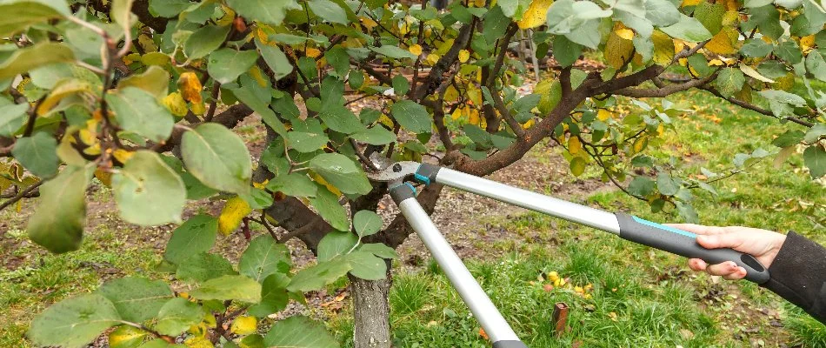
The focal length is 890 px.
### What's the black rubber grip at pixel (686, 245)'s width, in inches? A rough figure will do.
1 in

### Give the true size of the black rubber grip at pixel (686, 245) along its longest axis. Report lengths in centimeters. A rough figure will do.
22 cm

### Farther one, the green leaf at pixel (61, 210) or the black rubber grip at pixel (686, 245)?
The black rubber grip

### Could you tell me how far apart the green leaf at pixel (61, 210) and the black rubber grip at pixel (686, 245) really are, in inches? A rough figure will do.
32 in

